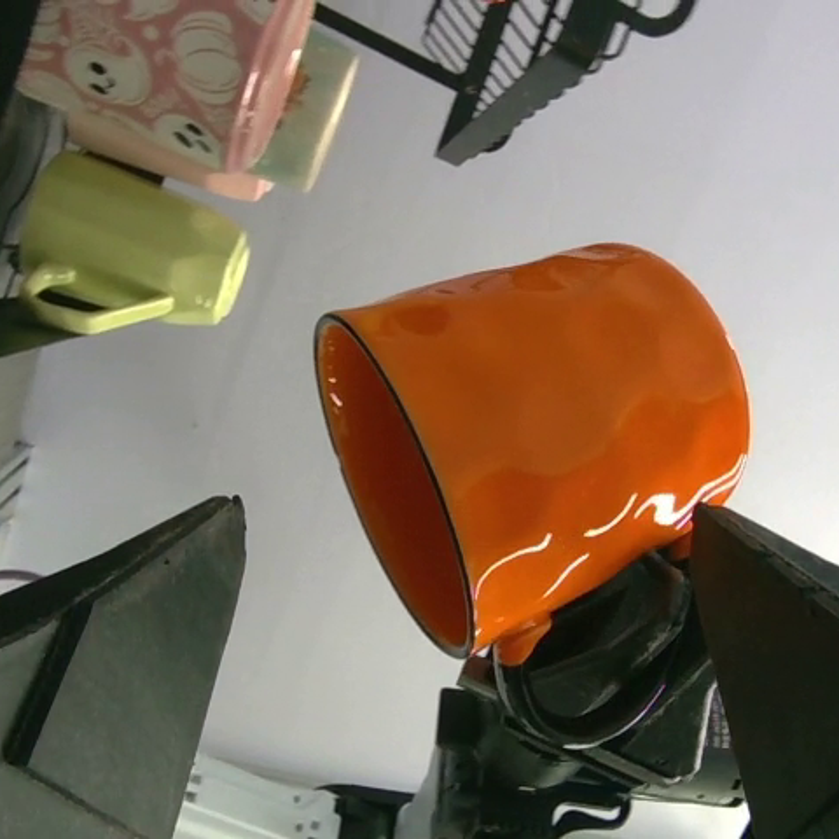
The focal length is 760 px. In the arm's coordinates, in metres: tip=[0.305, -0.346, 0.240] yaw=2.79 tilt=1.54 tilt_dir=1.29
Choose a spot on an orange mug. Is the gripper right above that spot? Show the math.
Orange mug: pixel (535, 409)
Where the gripper would land: (464, 514)
Offset right in the image ≈ 0.012 m
Offset up in the image ≈ -0.021 m, ignoring height (the point only appears above the landing spot because of the viewpoint)
Image right, in the arm's axes = (cos(yaw), sin(yaw)) = (cos(2.79), sin(2.79)) = (-0.939, 0.344)
Image up, in the arm's axes = (-sin(yaw), cos(yaw)) = (-0.344, -0.939)
Move = offset right · image right + offset up · image up = 0.012 · (-0.939, 0.344) + (-0.021) · (-0.344, -0.939) = (-0.004, 0.024) m
Target = tip + move = (0.305, -0.346) + (-0.004, 0.024) = (0.301, -0.322) m
Distance to move = √((-0.004)² + 0.024²) = 0.024 m
Lined up (within 0.02 m)? 0.024 ≥ 0.02, so no
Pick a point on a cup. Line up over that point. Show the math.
Cup: pixel (135, 254)
Where the gripper would land: (464, 514)
Offset right in the image ≈ -0.186 m
Offset up in the image ≈ -0.275 m, ignoring height (the point only appears above the landing spot because of the viewpoint)
Image right, in the arm's axes = (cos(yaw), sin(yaw)) = (cos(2.79), sin(2.79)) = (-0.939, 0.344)
Image up, in the arm's axes = (-sin(yaw), cos(yaw)) = (-0.344, -0.939)
Move = offset right · image right + offset up · image up = -0.186 · (-0.939, 0.344) + (-0.275) · (-0.344, -0.939) = (0.269, 0.194) m
Target = tip + move = (0.305, -0.346) + (0.269, 0.194) = (0.574, -0.152) m
Distance to move = √(0.269² + 0.194²) = 0.332 m
Lined up before moving (within 0.02 m)? 0.332 ≥ 0.02, so no
